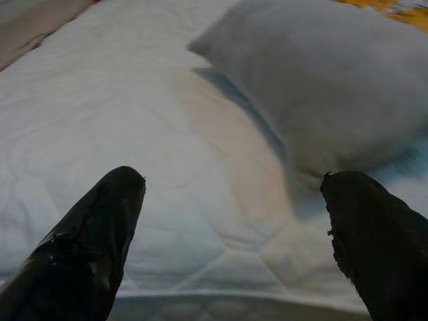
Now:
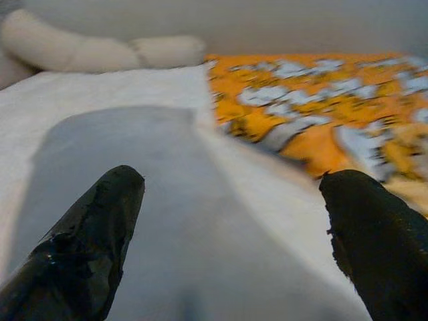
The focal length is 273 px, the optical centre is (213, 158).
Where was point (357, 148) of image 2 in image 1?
out of view
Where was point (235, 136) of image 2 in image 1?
hidden
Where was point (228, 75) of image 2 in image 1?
out of view
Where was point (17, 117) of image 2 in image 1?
[139, 30]
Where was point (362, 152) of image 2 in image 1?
out of view
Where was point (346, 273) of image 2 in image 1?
on the gripper
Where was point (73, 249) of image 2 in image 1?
on the gripper
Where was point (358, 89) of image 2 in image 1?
out of view
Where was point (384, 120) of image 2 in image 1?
out of view
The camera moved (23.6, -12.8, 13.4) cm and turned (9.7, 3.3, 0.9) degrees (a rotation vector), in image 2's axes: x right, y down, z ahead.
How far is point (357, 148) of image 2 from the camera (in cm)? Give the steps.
Same point in image 1: out of view, so can't triangulate
Depth by eye ~ 42.2 cm
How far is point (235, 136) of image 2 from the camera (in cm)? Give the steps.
Same point in image 1: hidden, so can't triangulate
Depth by eye ~ 55.6 cm
